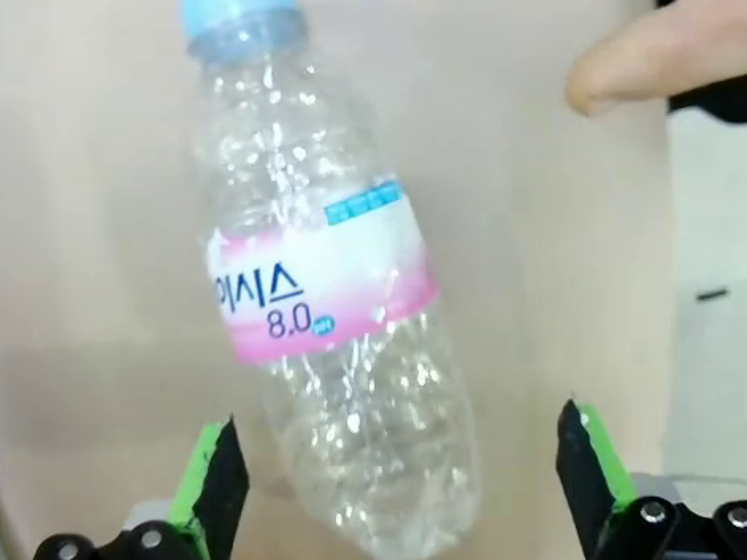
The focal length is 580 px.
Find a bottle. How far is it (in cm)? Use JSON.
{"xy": [324, 283], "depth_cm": 13.0}
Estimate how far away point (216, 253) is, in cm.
13.9
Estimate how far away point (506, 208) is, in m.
0.186
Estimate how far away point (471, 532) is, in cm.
20.1
